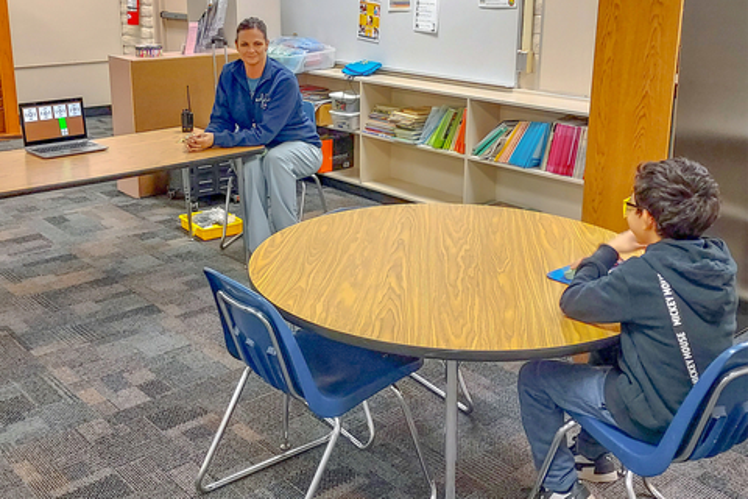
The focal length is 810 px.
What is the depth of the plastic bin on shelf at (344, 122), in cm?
566.8
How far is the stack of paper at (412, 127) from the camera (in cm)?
524.6
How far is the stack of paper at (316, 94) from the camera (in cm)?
602.3
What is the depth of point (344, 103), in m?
5.648
